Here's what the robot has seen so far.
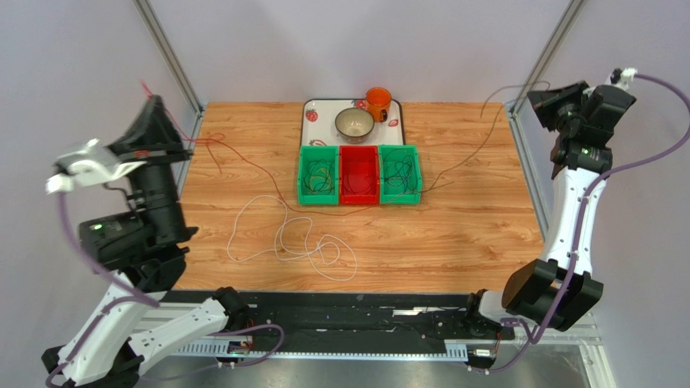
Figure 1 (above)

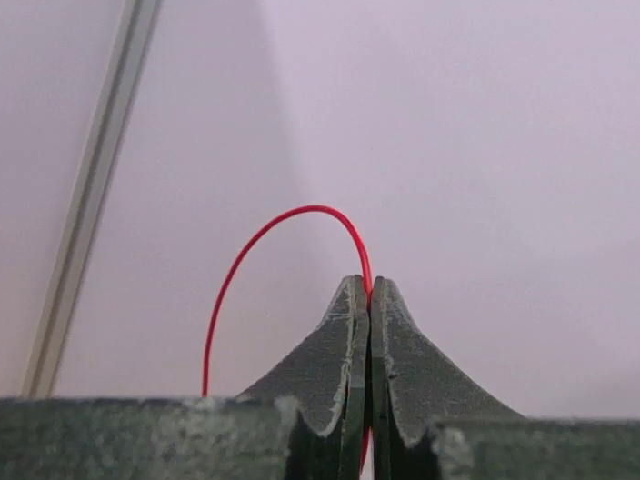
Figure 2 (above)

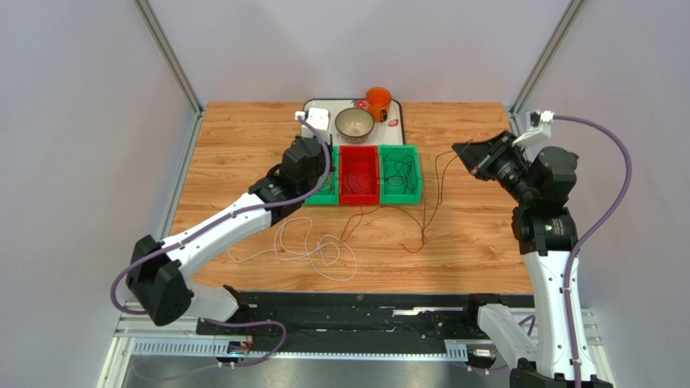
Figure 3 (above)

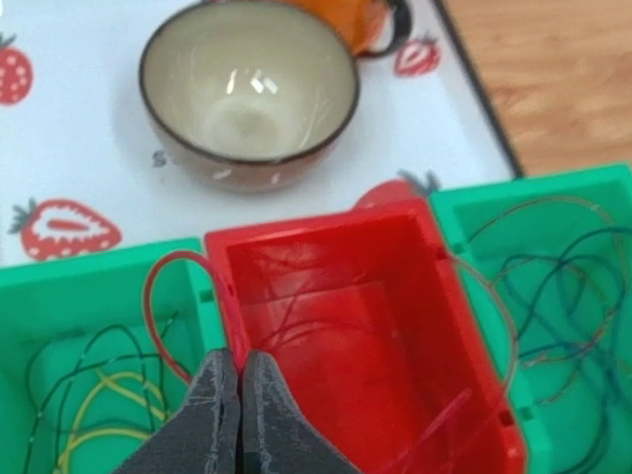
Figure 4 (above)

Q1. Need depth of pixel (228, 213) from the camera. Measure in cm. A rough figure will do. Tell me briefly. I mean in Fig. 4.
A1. About 47 centimeters.

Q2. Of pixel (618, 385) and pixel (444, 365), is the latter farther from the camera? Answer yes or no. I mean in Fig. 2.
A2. no

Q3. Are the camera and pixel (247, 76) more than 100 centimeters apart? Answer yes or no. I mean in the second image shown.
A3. no

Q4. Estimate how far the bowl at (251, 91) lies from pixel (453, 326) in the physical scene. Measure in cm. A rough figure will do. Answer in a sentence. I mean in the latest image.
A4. I'd say 22 centimeters.

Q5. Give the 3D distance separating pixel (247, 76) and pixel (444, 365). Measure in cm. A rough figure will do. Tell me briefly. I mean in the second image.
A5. About 67 centimeters, straight-line.

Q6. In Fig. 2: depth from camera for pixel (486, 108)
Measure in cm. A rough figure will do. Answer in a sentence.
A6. Its depth is about 70 centimeters.

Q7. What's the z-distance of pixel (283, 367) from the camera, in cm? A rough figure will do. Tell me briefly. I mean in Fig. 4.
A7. 43 centimeters from the camera.

